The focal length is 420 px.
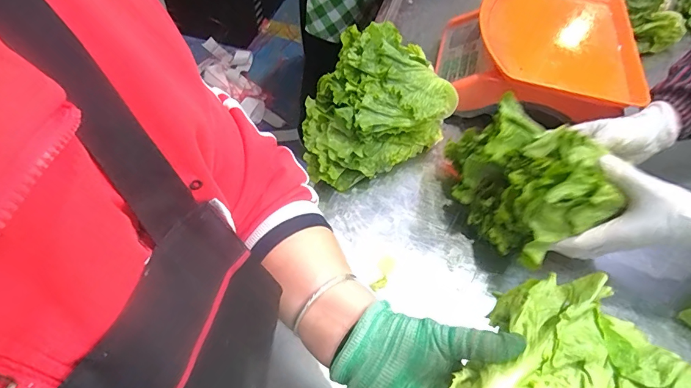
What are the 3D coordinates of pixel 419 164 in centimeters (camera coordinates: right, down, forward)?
(11.2, -4.5, 63.0)

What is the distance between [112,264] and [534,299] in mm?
270

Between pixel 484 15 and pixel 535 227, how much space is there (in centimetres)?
39.4

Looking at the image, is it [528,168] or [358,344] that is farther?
[528,168]

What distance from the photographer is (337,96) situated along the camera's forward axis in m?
0.58

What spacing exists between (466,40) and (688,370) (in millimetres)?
594

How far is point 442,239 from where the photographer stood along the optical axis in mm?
547

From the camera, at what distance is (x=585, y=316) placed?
0.29 metres

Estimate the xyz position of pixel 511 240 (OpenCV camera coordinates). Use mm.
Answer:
(197, 56, 495)

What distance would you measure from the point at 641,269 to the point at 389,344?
43.5 cm

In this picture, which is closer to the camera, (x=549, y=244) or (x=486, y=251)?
(x=549, y=244)

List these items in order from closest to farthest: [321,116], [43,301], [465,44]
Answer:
[43,301] < [321,116] < [465,44]

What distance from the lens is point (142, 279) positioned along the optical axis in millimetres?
204

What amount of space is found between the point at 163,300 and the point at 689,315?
0.58 meters

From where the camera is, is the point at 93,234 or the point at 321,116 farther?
the point at 321,116

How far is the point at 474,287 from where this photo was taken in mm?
511

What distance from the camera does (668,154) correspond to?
71.5 centimetres

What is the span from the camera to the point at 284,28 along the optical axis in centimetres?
227.7

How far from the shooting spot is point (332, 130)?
0.58 meters

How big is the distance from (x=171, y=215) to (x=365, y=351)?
16.1 cm

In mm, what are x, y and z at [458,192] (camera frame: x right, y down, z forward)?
(150, -2, 549)

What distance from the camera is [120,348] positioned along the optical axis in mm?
192

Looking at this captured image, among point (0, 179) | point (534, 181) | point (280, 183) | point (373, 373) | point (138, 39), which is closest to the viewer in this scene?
point (0, 179)
